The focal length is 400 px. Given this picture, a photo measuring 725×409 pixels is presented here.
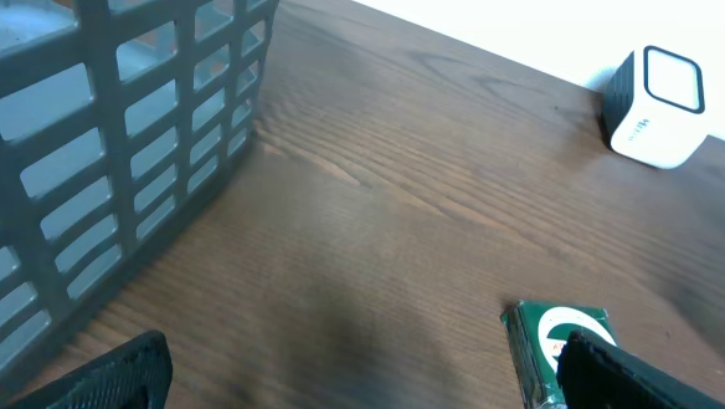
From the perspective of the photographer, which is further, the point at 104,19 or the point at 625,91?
the point at 625,91

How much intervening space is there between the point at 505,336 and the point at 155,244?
0.223m

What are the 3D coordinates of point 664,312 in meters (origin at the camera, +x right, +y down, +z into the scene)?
(0.238, 0.085, 0.313)

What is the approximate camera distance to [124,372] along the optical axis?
0.263ft

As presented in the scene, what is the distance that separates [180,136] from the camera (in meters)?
0.176

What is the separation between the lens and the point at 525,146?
1.392 ft

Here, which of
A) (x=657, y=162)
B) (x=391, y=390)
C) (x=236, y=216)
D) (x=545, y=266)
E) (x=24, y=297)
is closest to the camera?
(x=24, y=297)

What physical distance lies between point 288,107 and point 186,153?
18.8 centimetres

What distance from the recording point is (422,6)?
55.4cm

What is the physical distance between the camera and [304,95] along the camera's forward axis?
38.5 cm

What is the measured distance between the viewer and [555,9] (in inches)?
20.35

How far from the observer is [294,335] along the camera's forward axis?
0.228m

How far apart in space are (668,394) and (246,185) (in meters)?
0.269

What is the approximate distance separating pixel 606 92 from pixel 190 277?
1.775 ft

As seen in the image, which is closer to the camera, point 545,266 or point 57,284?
point 57,284

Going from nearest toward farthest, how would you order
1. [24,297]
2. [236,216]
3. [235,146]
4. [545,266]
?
[24,297]
[235,146]
[236,216]
[545,266]

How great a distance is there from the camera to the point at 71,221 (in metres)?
0.153

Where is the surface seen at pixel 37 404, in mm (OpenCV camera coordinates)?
(-52, 32, 63)

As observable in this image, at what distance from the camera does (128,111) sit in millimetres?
154

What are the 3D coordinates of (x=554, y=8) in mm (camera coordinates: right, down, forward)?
(246, -252, 516)

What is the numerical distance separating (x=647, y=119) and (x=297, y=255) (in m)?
0.406

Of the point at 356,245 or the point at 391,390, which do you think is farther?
the point at 356,245

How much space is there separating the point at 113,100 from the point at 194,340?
0.449ft
